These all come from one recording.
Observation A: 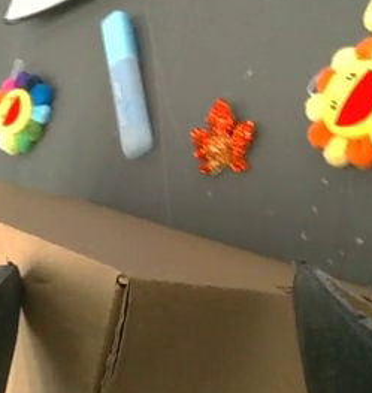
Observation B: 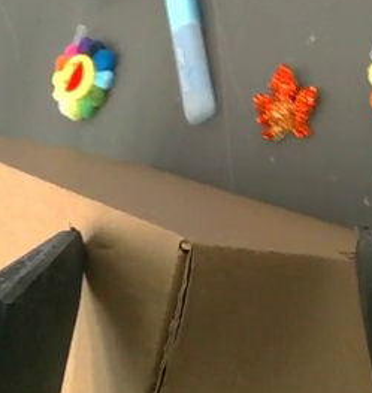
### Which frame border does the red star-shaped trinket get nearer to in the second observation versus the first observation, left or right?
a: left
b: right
b

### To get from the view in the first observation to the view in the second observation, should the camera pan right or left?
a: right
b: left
b

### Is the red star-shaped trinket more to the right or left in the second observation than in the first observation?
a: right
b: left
a

